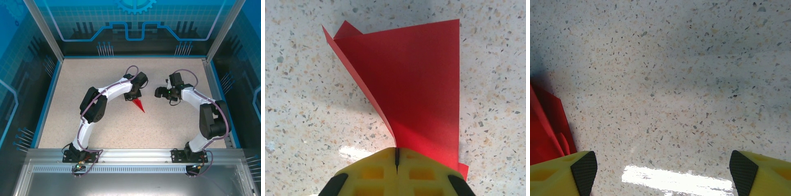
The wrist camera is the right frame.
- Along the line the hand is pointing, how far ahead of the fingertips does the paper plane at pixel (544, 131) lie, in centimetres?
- 8.2 cm
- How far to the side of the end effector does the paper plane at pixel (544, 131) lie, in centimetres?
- left 13.9 cm
